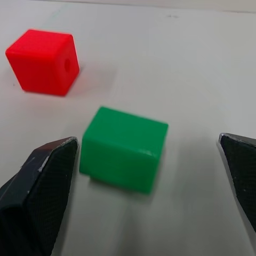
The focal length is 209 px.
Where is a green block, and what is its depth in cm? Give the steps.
Pixel: (124, 154)
Opposite edges: (82, 139), (160, 160)
Size in the image = √((160 - 82)² + (160 - 139)²) = 81 px
Real size ≈ 3.2 cm
Distance from the camera = focal length · real size / size in the image = 209 · 3.2 / 81 = 8.3 cm
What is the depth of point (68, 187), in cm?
8.2
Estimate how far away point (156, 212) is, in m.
0.087
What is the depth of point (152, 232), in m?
0.082
